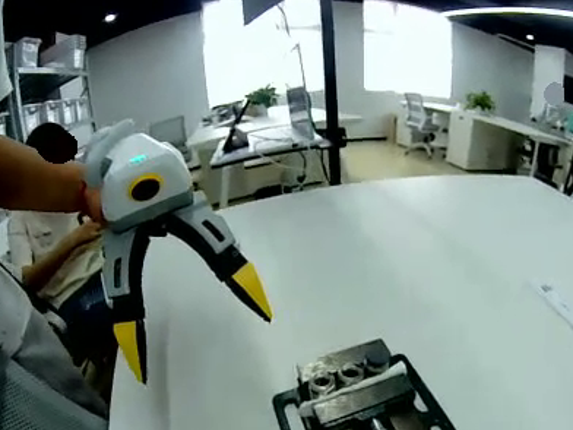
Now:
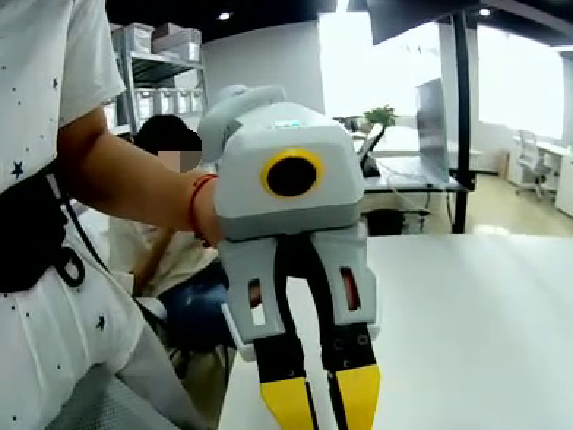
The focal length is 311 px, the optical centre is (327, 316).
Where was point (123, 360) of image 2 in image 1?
[16, 343]
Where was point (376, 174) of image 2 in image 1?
[246, 145]
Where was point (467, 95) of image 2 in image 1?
[332, 59]
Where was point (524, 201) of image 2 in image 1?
[413, 160]
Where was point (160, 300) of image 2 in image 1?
[60, 312]
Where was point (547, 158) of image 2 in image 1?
[435, 117]
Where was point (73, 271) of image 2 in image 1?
out of view
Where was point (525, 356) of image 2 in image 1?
[399, 277]
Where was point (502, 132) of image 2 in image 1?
[388, 98]
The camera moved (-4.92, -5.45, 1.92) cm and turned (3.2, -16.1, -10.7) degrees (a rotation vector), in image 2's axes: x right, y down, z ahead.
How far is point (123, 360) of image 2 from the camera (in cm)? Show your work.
Match in image 1: (16, 343)
Lens distortion: too large to triangulate
Depth ≈ 25.0 cm
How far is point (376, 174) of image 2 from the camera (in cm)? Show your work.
Match in image 1: (246, 145)
Lens distortion: too large to triangulate
Depth ≈ 72.3 cm
